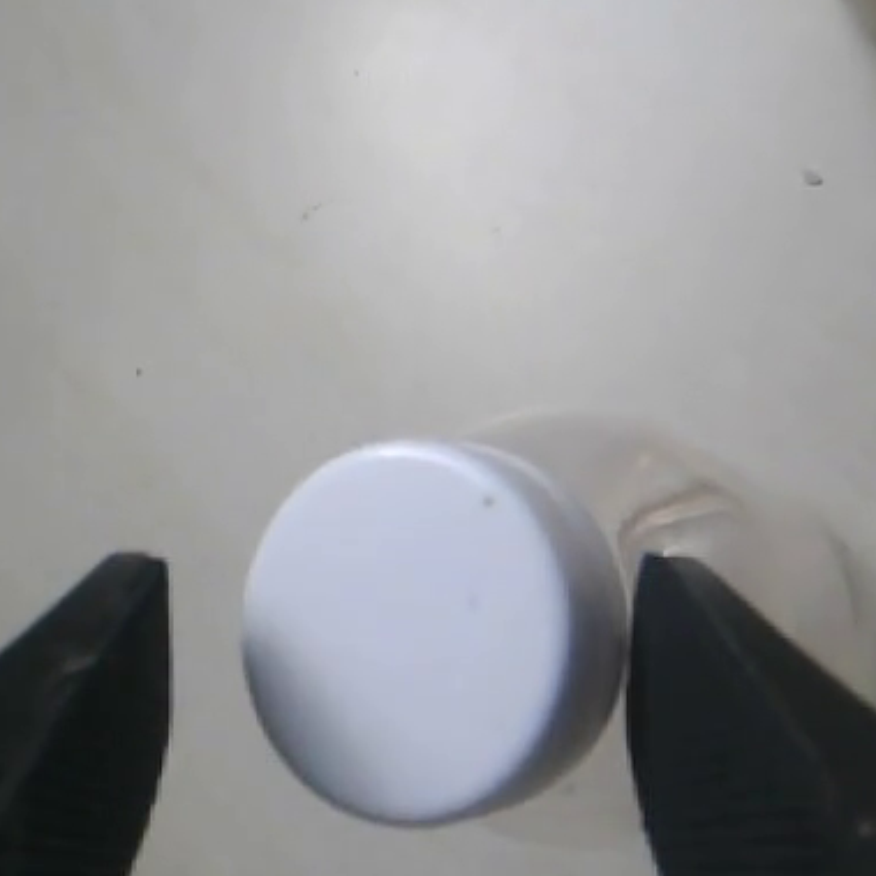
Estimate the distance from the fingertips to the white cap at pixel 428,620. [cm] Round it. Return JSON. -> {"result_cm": 1}
